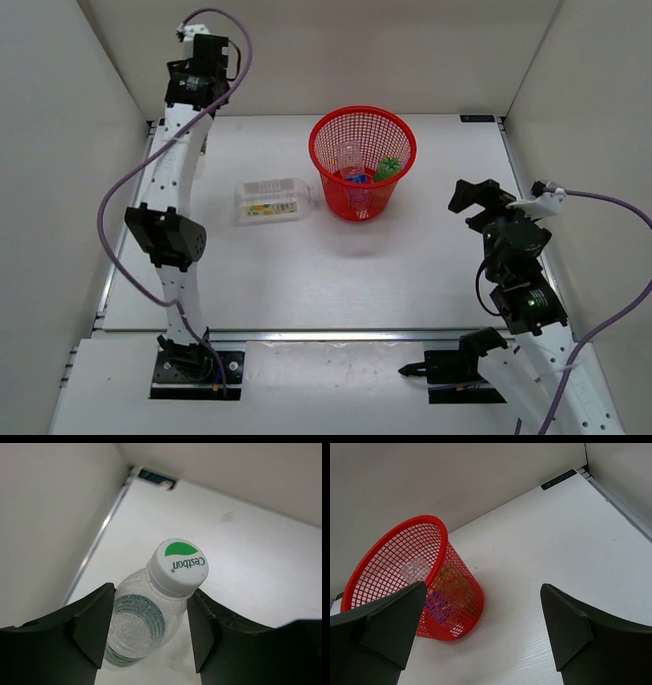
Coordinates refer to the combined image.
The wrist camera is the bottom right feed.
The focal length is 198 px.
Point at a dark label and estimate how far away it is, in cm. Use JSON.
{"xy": [559, 479], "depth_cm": 62.3}
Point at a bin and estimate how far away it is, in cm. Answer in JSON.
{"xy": [395, 574], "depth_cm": 50.0}
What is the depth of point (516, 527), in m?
0.594
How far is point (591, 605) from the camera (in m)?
0.381
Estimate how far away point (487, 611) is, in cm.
48.1
